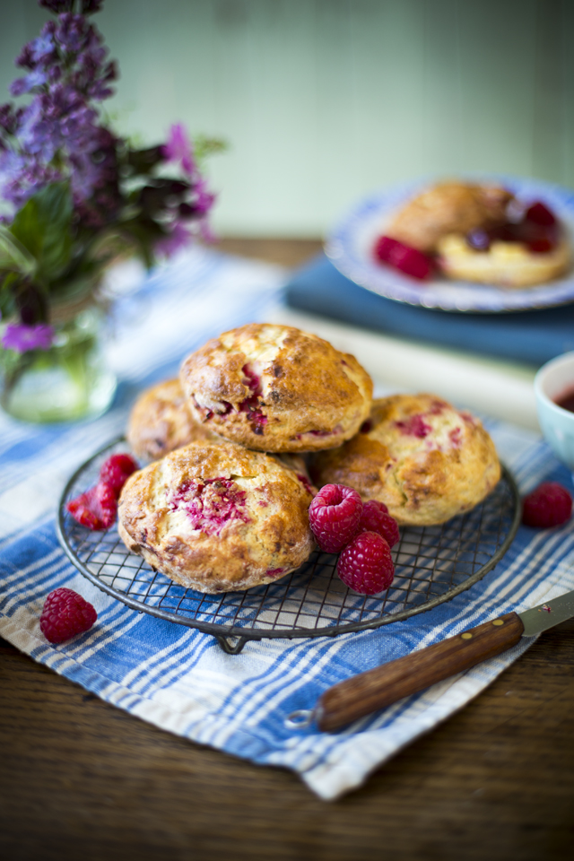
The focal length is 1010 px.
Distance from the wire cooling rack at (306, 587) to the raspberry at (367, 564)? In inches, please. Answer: About 1.3 in.
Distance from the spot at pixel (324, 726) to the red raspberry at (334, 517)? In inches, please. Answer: About 2.8 in.
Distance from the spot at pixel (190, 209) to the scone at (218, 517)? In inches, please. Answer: About 8.3 in.
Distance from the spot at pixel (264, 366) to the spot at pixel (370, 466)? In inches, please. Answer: About 2.3 in.
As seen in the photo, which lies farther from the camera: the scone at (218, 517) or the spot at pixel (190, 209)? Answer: The spot at pixel (190, 209) is further away.
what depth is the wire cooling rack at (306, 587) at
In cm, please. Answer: I'd say 38.1 cm.
